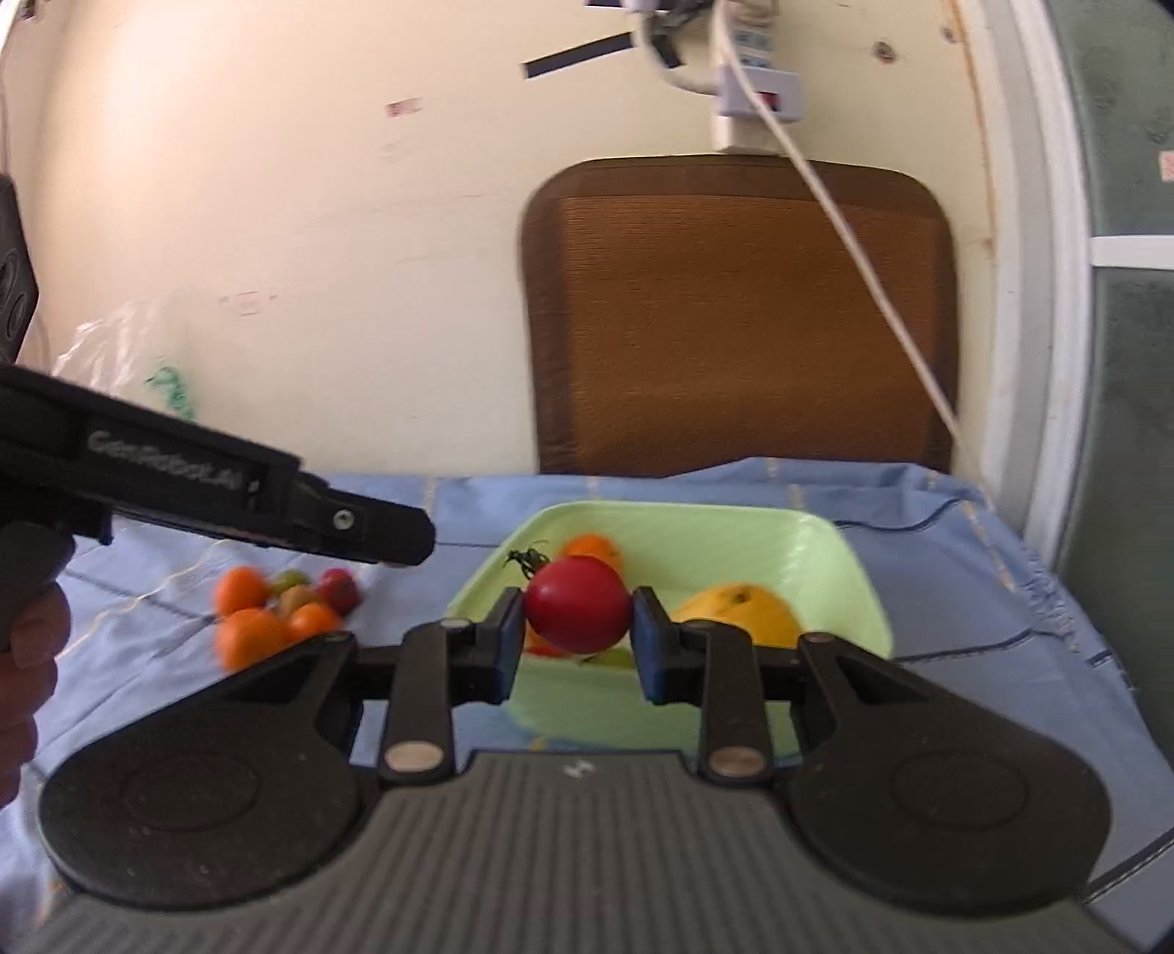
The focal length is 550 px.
<question>Would a 4 cm slot accommodate the red tomato near (577, 601) widthwise?
A. No
B. Yes</question>
<answer>B. Yes</answer>
<question>How do the light green basket and the red tomato near (577, 601) compare, which is closer to the camera?
A. the light green basket
B. the red tomato</question>
<answer>B. the red tomato</answer>
<question>What's the length of the vector from the light green basket near (679, 551) to the red tomato near (577, 601)?
A. 20.1 cm
B. 81.9 cm
C. 165.4 cm
D. 40.6 cm</question>
<answer>A. 20.1 cm</answer>
